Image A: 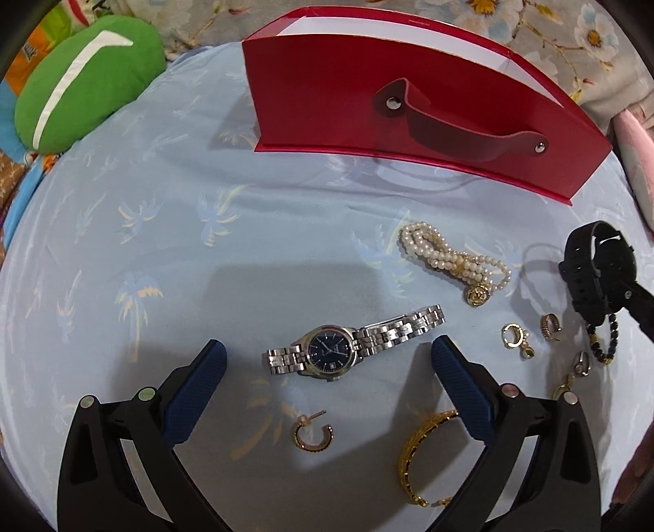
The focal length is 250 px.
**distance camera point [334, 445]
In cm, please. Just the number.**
9.7

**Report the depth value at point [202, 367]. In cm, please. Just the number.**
8.6

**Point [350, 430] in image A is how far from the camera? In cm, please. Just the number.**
10.1

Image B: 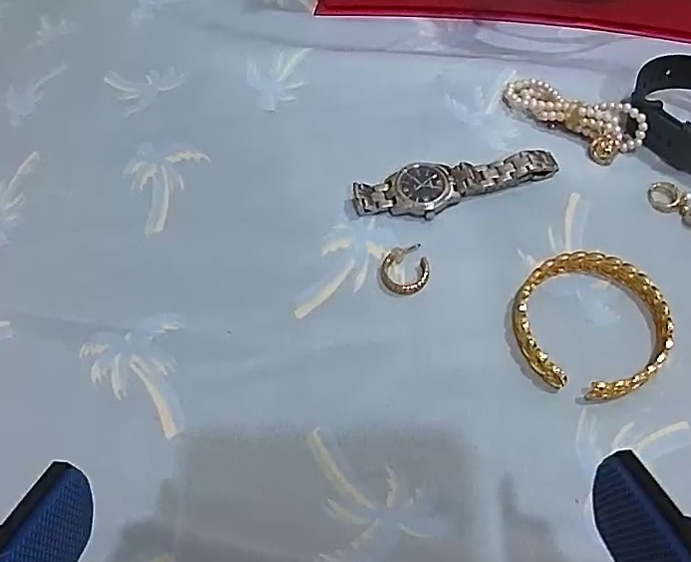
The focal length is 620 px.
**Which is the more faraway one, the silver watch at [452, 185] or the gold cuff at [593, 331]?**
silver watch

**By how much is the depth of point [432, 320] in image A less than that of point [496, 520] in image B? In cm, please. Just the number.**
5.7

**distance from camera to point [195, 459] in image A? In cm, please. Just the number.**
8.9

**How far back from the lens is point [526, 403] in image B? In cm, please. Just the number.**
19.6

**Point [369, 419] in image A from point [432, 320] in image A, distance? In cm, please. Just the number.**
5.9

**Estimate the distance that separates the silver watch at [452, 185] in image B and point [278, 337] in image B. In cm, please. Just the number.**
9.3

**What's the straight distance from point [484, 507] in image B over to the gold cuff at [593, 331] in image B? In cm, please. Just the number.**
7.6

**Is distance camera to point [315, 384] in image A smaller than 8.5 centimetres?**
no

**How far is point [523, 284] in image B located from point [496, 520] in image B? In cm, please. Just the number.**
8.8

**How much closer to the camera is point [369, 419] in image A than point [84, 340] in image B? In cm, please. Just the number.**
12.1

